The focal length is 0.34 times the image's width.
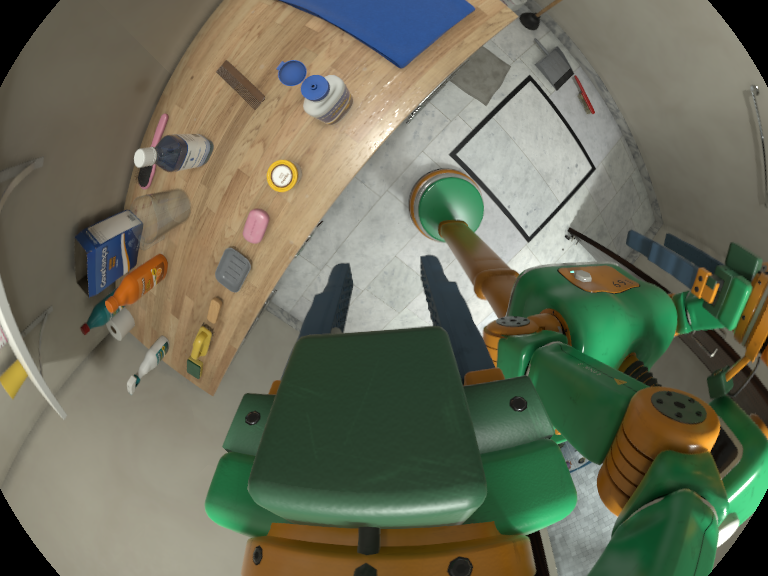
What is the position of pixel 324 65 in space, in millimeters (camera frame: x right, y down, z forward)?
(-127, -475, 405)

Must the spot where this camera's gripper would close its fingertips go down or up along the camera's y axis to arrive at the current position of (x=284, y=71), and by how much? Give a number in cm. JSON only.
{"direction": "up", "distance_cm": 28.8}

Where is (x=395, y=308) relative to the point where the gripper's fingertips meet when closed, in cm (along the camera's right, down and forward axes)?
(7.7, 15.1, 161.1)

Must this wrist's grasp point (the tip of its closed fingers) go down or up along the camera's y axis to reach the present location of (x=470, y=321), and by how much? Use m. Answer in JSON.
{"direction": "down", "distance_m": 0.025}

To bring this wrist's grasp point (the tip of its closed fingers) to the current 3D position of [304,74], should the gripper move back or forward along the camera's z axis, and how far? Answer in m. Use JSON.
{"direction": "forward", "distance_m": 0.101}

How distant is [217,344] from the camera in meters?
0.78

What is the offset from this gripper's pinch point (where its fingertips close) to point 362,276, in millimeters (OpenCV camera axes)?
(-139, -62, 1495)

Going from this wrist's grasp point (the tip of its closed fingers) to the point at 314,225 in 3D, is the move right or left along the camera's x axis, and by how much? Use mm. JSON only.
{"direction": "left", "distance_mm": 164}

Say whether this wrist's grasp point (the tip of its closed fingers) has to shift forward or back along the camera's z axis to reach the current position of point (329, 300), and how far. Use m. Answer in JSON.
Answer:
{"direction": "back", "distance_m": 0.043}

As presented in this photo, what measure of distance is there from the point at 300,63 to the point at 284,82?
3.6cm

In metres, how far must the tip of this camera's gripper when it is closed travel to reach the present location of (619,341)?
0.29

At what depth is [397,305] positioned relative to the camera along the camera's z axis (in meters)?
1.77

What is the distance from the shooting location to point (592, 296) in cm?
26.0

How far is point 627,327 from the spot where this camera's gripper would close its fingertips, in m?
0.31

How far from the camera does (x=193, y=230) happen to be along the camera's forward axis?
1.901 ft

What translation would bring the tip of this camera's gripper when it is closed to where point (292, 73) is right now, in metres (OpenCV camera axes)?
(-0.129, -0.288, 0.094)

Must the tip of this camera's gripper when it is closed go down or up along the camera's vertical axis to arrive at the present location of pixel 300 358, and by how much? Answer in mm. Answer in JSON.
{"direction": "down", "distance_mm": 24}

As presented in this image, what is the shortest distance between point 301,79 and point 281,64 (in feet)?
0.13

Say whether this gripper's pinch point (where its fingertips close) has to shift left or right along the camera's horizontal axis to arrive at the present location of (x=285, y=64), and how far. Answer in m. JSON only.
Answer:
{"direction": "left", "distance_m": 0.137}

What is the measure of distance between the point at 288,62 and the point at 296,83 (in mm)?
36
